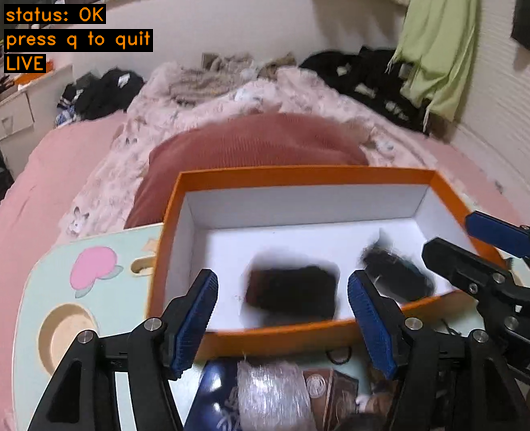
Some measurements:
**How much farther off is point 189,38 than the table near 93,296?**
approximately 29.6 inches

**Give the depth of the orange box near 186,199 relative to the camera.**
approximately 7.7 inches

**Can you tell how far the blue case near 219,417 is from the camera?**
approximately 4.0 inches

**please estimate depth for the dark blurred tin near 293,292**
approximately 7.3 inches

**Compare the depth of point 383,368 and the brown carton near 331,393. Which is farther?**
the brown carton near 331,393

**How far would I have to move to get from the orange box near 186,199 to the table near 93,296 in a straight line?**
approximately 4.9 inches

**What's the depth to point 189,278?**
approximately 7.4 inches

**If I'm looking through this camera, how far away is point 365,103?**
approximately 36.7 inches

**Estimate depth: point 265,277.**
approximately 7.7 inches

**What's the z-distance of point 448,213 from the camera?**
approximately 7.4 inches

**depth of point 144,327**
approximately 2.7 inches

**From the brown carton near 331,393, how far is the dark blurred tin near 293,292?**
approximately 3.6 inches

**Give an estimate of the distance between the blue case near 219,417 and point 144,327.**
approximately 3.2 inches

